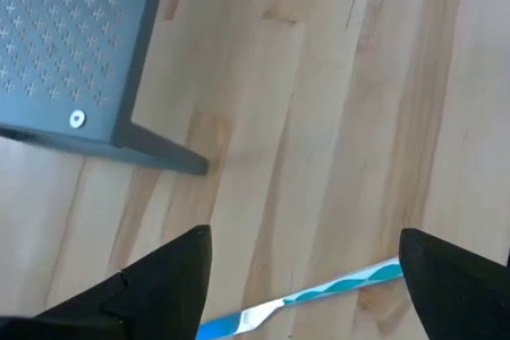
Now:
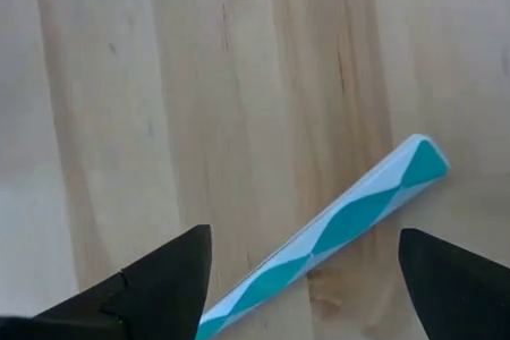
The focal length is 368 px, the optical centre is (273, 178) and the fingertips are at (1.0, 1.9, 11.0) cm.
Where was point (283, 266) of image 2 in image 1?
[352, 280]
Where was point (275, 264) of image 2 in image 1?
[349, 278]
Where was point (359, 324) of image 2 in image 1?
[376, 318]
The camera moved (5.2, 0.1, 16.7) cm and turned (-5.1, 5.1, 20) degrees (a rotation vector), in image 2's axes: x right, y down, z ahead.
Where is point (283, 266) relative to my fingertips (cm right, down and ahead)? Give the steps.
Same point in image 1: (352, 280)
Lens distortion: small
With the camera's turn undone = (352, 280) rotated by (5.1, -5.1, -20) degrees = (341, 218)
Parallax in x = 341 - 283 = 58 px
Pixels from centre = 341 - 273 = 68 px
Depth = (focal length · move right - pixels from centre · move ahead) / parallax = (368 · 5.2 - 68 · 16.7) / 58 = (1913.6 - 1135.6) / 58 = 778 / 58 = 13.4 cm
Right of the camera = (x - centre x) · depth / focal length = (283 - 273) · 13.4 / 368 = 0.4 cm
Down from the camera = (y - centre y) · depth / focal length = (266 - 178) · 13.4 / 368 = 3.2 cm
From the fingertips = (right, down, depth) - fingertips = (0.4, 3.2, 13.4) - (1.0, 1.9, 11.0) = (-0.6, 1.3, 2.4) cm
Would the fingertips close on that exact spot? no
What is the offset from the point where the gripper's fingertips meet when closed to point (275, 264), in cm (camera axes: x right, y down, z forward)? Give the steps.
Same point in image 1: (349, 278)
Lens distortion: small
With the camera's turn undone = (349, 278) rotated by (5.1, -5.1, -20) degrees = (338, 218)
Parallax in x = 338 - 275 = 63 px
Pixels from centre = 338 - 273 = 65 px
Depth = (focal length · move right - pixels from centre · move ahead) / parallax = (368 · 5.2 - 65 · 16.7) / 63 = (1913.6 - 1085.5) / 63 = 828.1 / 63 = 13.1 cm
Right of the camera = (x - centre x) · depth / focal length = (275 - 273) · 13.1 / 368 = 0.1 cm
Down from the camera = (y - centre y) · depth / focal length = (264 - 178) · 13.1 / 368 = 3.1 cm
From the fingertips = (right, down, depth) - fingertips = (0.1, 3.1, 13.1) - (1.0, 1.9, 11.0) = (-0.9, 1.2, 2.1) cm
Would the fingertips close on that exact spot? no
